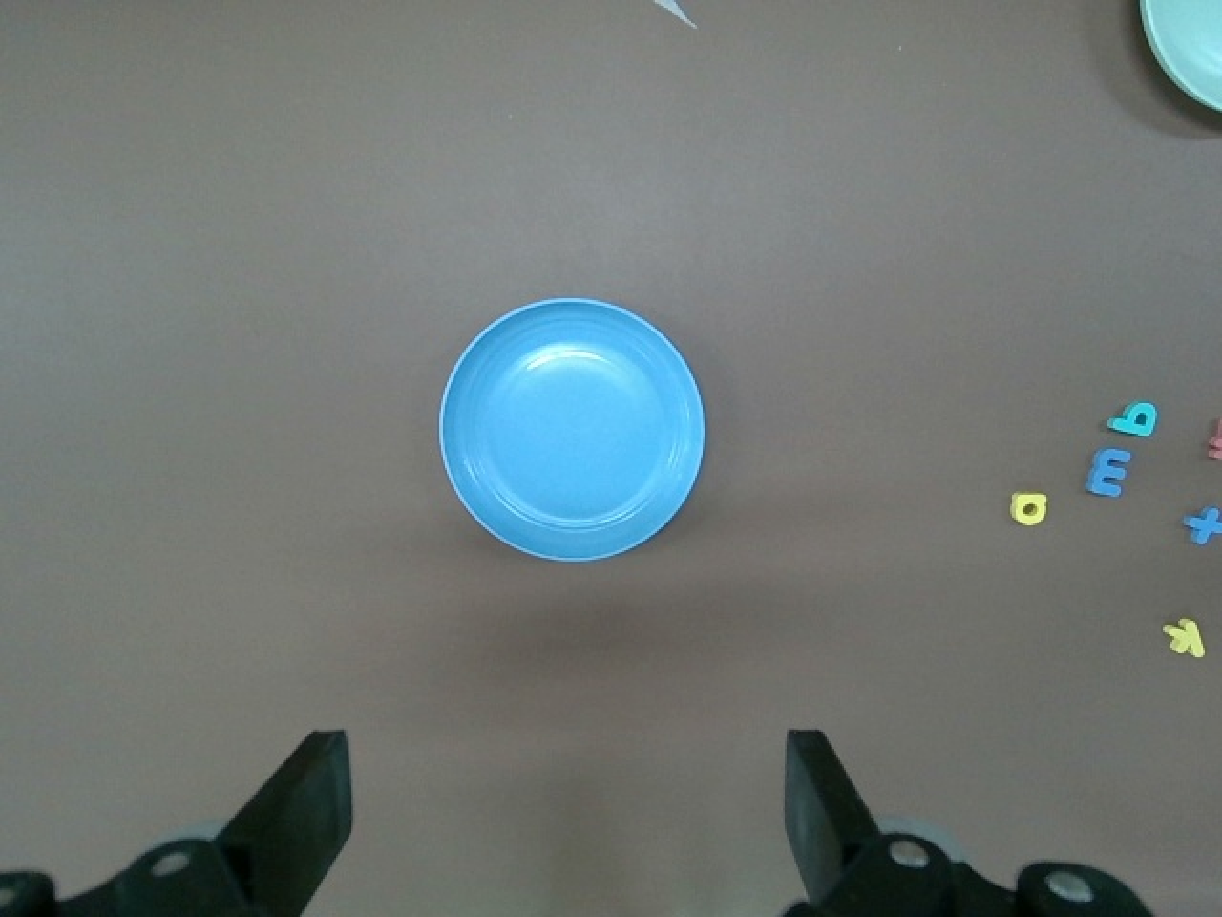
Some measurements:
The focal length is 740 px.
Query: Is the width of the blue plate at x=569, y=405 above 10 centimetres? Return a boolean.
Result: True
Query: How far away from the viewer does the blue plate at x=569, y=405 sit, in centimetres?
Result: Around 56.7 centimetres.
